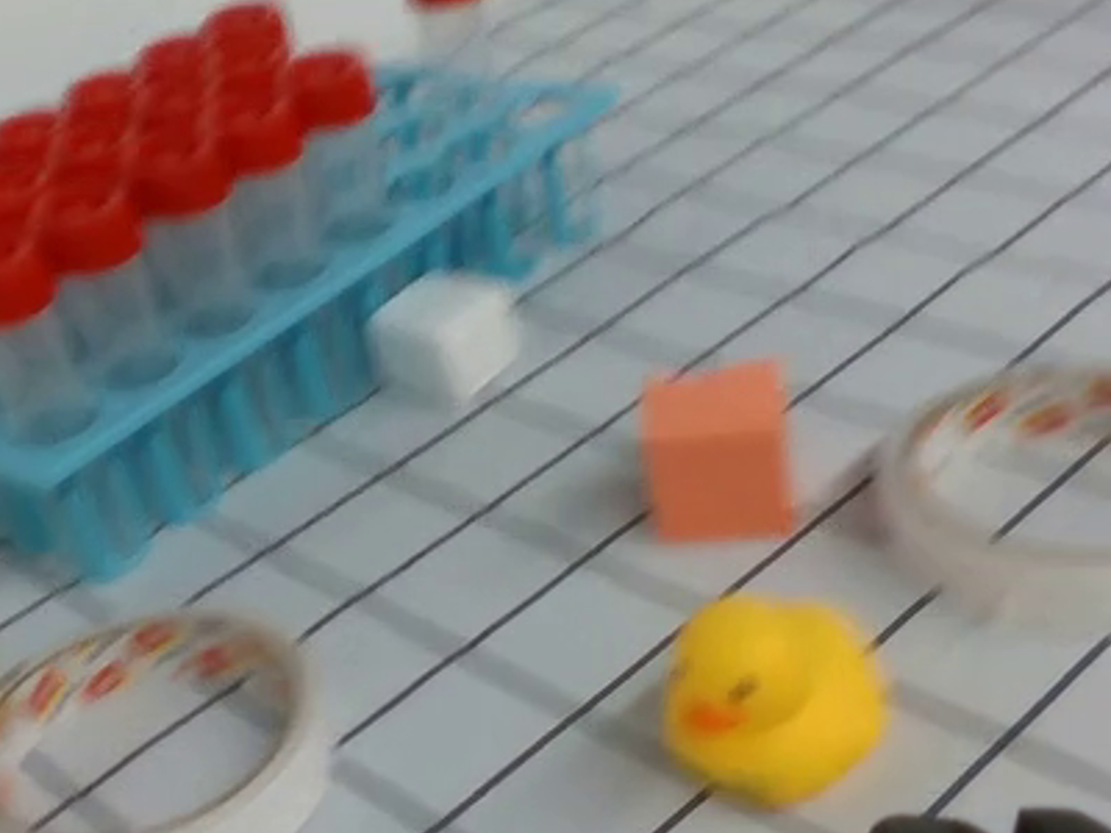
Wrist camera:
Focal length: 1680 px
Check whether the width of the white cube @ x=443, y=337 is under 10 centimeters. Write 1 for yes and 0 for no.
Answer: 1
